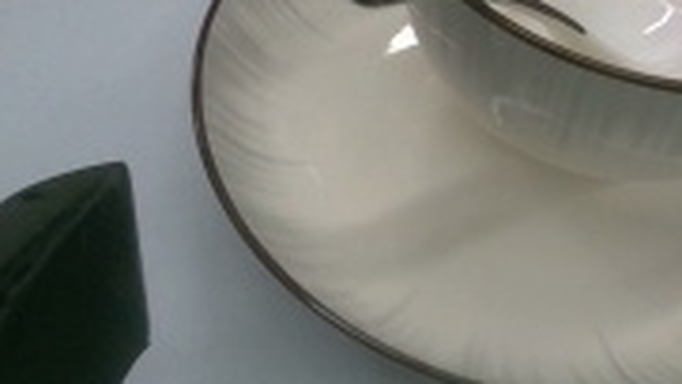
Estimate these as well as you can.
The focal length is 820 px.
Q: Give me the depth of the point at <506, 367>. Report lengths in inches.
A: Maybe 7.4 inches.
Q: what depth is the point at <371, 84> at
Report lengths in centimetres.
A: The depth is 23.6 centimetres.
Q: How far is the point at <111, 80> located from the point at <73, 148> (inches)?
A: Best guess: 1.0 inches.
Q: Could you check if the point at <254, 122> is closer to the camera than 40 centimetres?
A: Yes
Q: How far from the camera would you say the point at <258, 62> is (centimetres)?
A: 22.4 centimetres, roughly.
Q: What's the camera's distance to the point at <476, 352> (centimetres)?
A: Its depth is about 19.0 centimetres.
